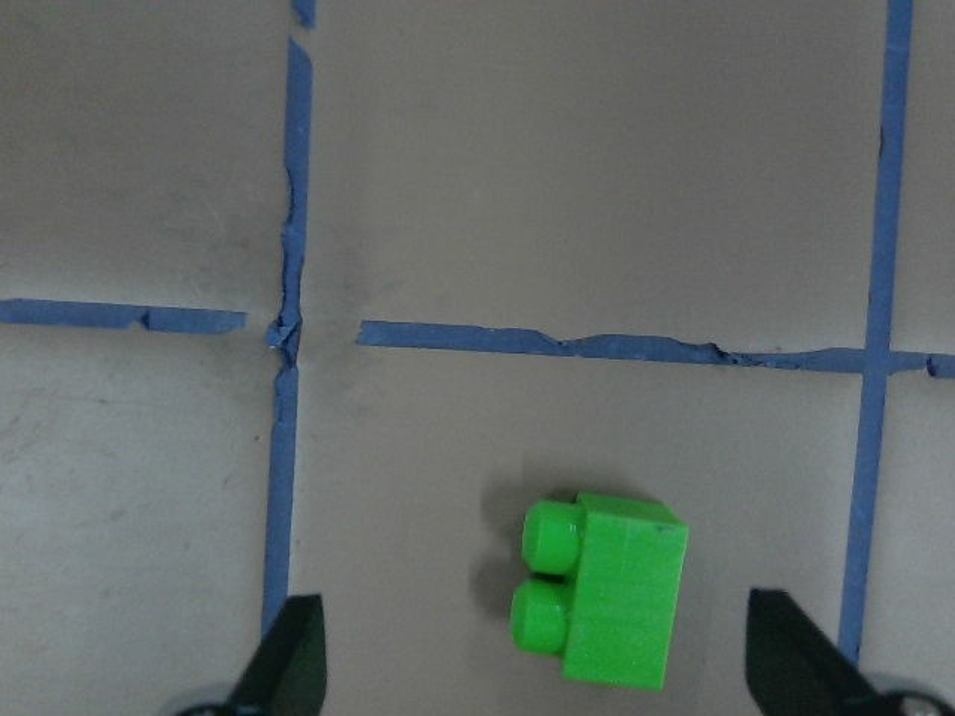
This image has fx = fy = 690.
* **left/right shift for the green block at (599, 612):** Right by 31 mm.
* **forward gap from fingertips along the approach axis to the green block at (599, 612):** 87 mm.
